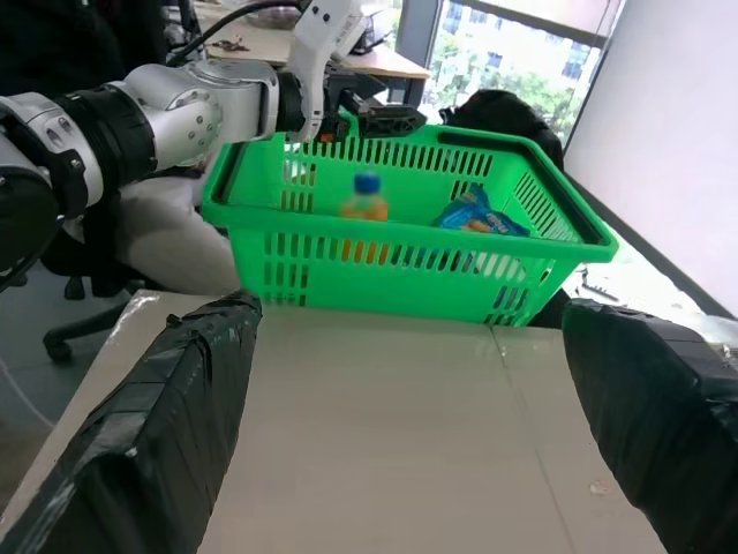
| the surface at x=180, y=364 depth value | 0.067 m |
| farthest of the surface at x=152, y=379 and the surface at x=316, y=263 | the surface at x=316, y=263 |
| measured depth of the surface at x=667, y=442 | 0.067 m |
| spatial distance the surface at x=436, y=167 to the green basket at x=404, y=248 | 0.278 m |
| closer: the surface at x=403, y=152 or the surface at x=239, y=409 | the surface at x=239, y=409 |
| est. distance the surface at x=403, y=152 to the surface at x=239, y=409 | 0.586 m |
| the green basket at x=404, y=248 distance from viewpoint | 0.415 m |
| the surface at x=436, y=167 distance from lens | 0.652 m |
